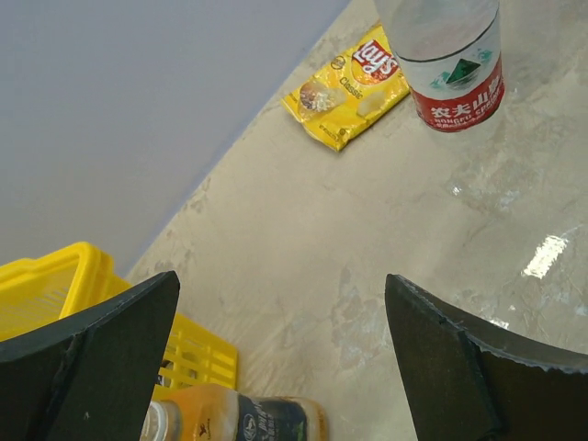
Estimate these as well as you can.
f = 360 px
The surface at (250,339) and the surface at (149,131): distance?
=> around 38.0 centimetres
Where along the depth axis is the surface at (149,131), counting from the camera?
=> around 59.3 centimetres
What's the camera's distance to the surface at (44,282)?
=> around 32.2 centimetres
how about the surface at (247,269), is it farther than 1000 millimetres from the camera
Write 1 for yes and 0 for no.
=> 0
